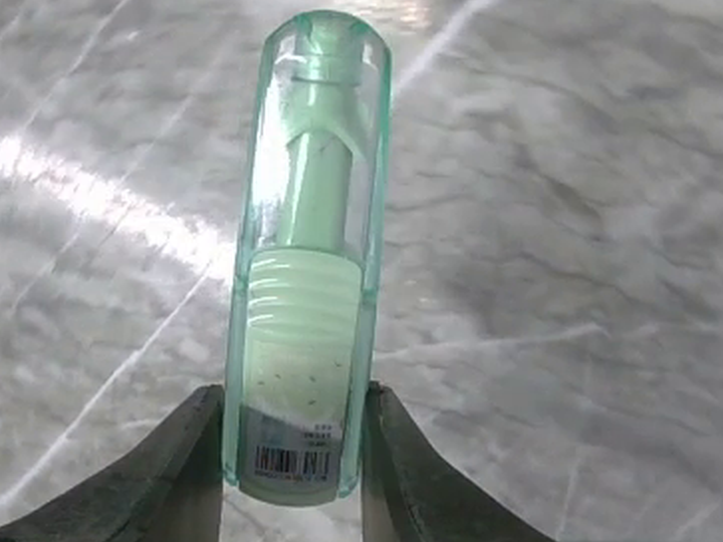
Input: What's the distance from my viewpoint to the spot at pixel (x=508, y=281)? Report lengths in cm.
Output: About 21.6 cm
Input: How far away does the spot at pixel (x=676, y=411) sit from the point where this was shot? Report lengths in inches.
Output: About 8.3 in
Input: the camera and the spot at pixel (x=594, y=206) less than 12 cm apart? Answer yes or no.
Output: No
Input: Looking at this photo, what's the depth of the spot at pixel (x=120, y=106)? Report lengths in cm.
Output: About 23.3 cm
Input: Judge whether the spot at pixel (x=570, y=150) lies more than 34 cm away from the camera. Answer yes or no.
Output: No
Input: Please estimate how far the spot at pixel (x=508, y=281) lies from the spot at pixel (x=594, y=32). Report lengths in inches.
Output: About 2.6 in
